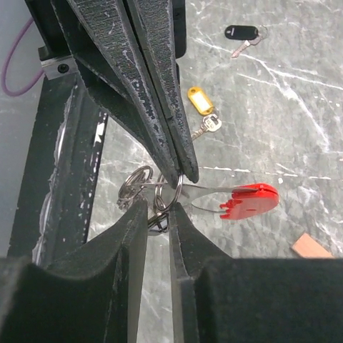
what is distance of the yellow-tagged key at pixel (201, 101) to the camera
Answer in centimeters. roughly 44.3 centimeters
